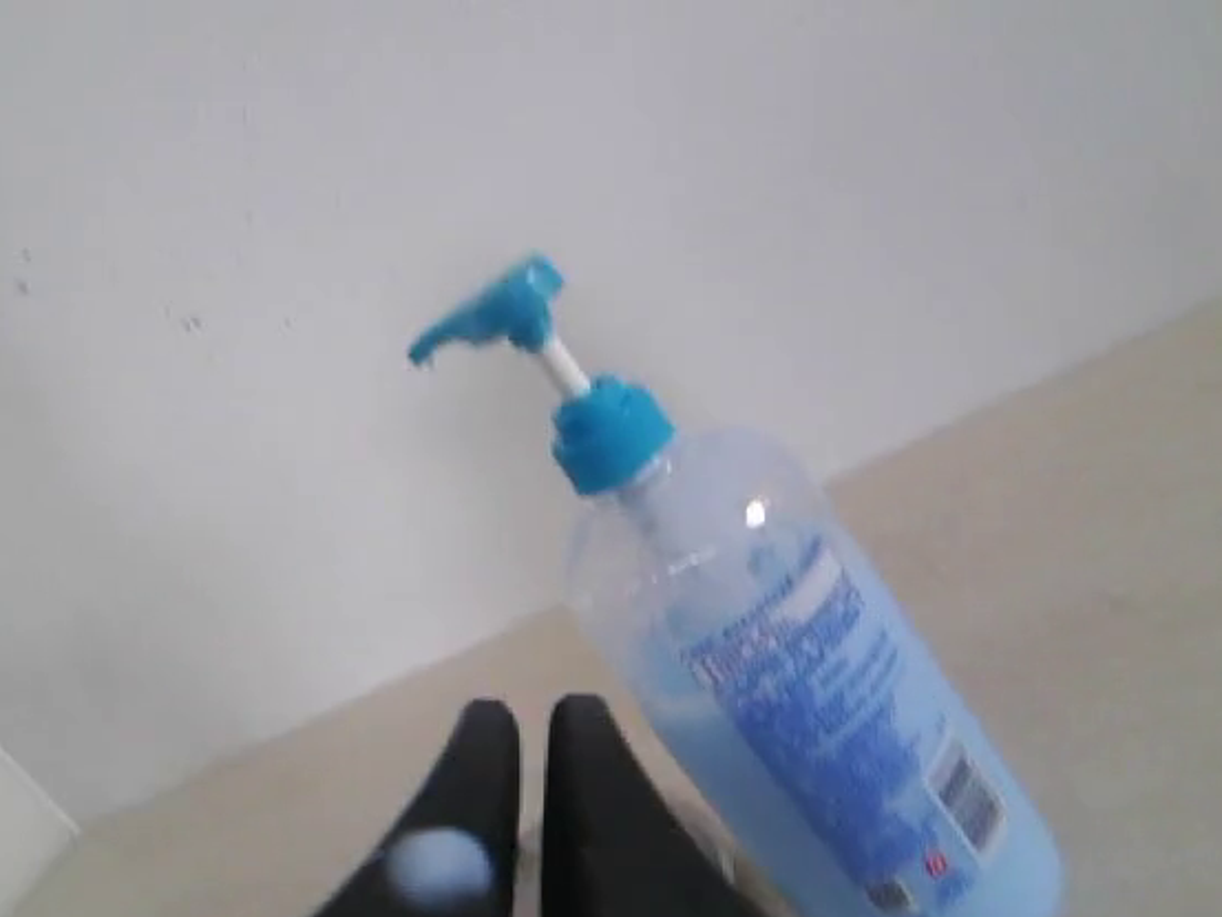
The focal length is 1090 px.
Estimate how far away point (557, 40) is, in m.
0.521
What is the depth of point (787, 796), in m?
0.277
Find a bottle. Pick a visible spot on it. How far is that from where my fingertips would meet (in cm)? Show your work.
Where the fingertips would meet: at (533, 777), depth ≈ 12.0 cm
Bottle: at (776, 668), depth ≈ 26.8 cm
Ahead = object depth - fingertip depth = 26.8 - 12.0 = 14.8 cm
Right of the fingertips ≈ 5.9 cm
Down from the fingertips ≈ 1.2 cm
Distance = sqrt(ahead^2 + right^2 + down^2) = sqrt(14.8^2 + 5.9^2 + 1.2^2) = 16.0 cm
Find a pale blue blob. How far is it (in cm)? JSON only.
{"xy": [438, 867], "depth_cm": 8.1}
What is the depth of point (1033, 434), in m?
0.532
